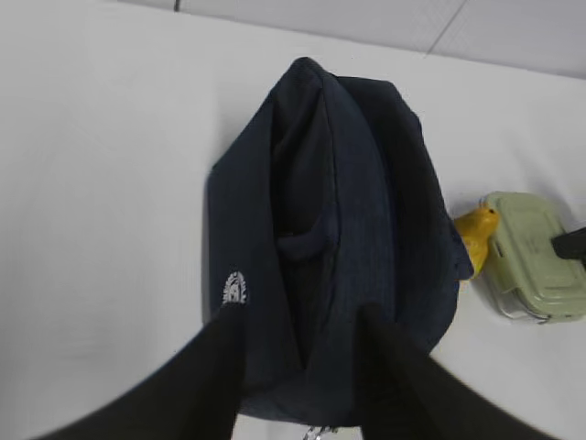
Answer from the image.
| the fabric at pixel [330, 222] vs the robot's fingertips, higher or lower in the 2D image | Higher. |
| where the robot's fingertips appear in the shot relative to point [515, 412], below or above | Above. |
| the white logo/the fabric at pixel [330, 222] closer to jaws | The fabric. |
